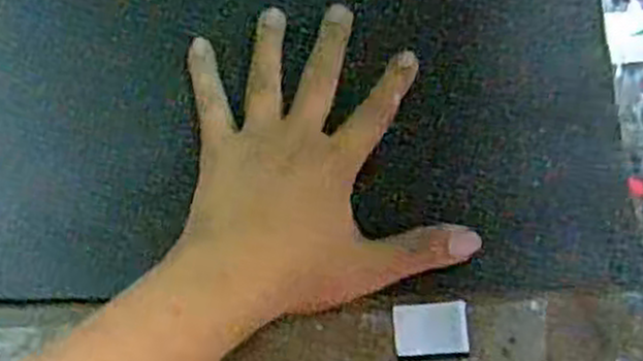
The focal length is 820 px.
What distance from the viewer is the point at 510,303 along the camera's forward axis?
1.487ft

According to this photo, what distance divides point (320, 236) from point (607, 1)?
0.233 meters

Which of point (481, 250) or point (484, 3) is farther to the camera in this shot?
point (484, 3)

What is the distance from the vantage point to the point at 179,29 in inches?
19.38

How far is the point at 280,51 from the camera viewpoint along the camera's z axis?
479 millimetres

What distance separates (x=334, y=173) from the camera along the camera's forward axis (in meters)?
0.452

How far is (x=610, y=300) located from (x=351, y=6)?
0.221m

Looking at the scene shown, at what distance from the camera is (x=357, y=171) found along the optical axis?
45.8cm

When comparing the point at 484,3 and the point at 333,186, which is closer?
the point at 333,186

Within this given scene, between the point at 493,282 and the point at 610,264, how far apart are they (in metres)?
0.066

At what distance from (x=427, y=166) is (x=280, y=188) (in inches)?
3.56

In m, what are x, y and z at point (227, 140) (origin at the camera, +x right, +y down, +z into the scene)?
(-0.051, -0.022, 0.447)

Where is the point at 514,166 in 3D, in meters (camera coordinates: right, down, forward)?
(0.110, -0.008, 0.480)

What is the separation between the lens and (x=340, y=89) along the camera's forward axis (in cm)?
47.4

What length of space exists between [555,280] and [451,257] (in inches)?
2.29

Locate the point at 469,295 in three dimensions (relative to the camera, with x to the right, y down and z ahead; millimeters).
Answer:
(79, 62, 452)

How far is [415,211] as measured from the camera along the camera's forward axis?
45.9 centimetres

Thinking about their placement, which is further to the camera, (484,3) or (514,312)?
(484,3)

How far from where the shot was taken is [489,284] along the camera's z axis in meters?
0.455

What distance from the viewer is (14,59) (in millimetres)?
488
